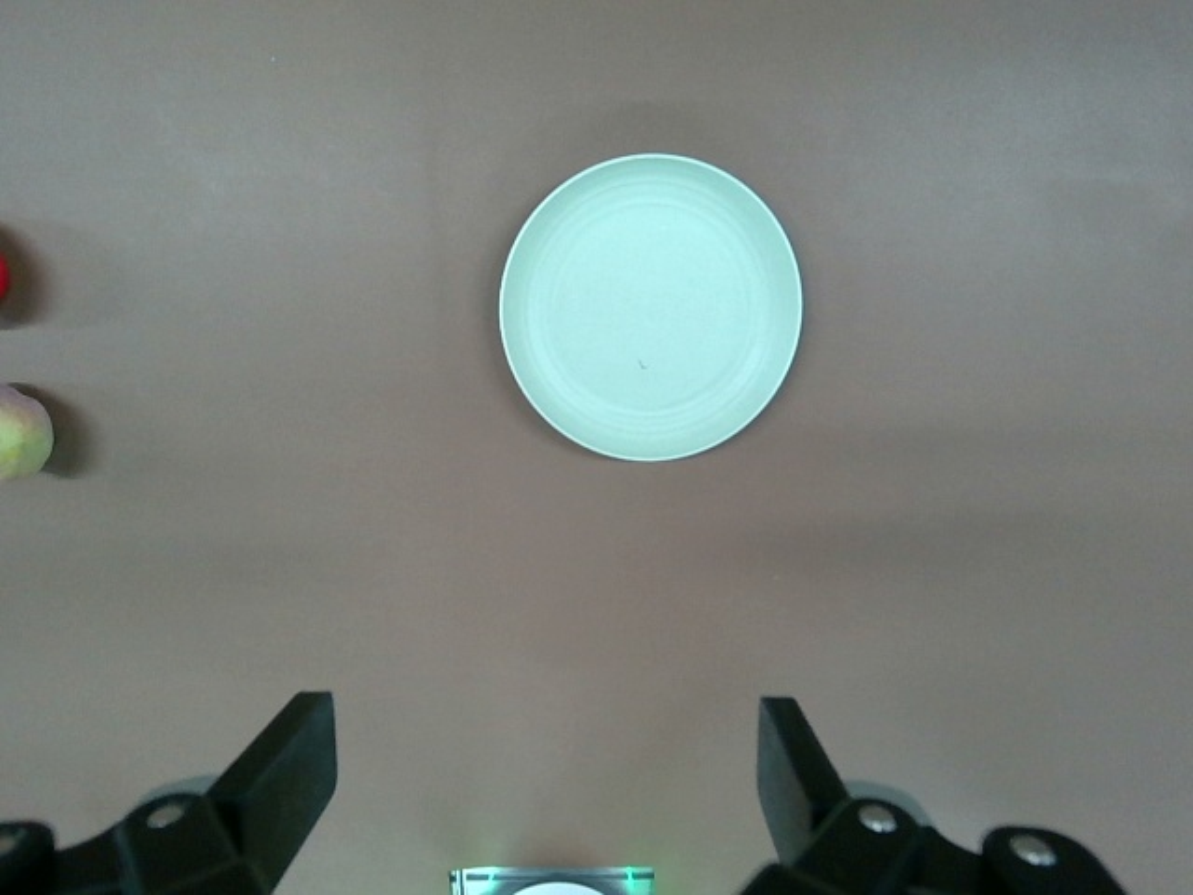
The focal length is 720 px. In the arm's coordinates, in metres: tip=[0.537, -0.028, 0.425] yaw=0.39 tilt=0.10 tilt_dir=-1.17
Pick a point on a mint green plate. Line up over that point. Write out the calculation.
Mint green plate: pixel (653, 299)
Where the gripper would land: (581, 412)
Offset right in the picture ~ 0.056 m
Offset up in the picture ~ 0.087 m
Picture right, in the arm's axes = (cos(yaw), sin(yaw)) = (cos(0.39), sin(0.39)) = (0.925, 0.380)
Picture up, in the arm's axes = (-sin(yaw), cos(yaw)) = (-0.380, 0.925)
Move = offset right * picture right + offset up * picture up = 0.056 * (0.925, 0.380) + 0.087 * (-0.380, 0.925) = (0.019, 0.102) m
Goal = tip + move = (0.537, -0.028) + (0.019, 0.102) = (0.556, 0.074) m
Distance to move = sqrt(0.019**2 + 0.102**2) = 0.104 m
Lined up to begin with (within 0.02 m)? 0.104 >= 0.02, so no
